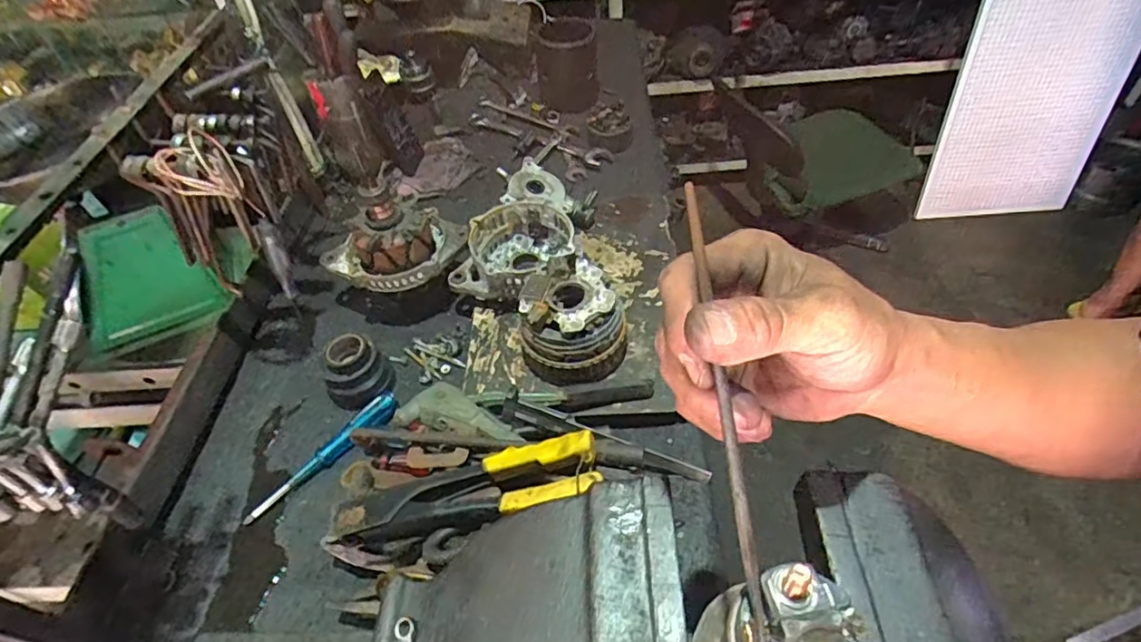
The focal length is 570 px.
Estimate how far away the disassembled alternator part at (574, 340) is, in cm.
65.8
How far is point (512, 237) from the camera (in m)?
0.725
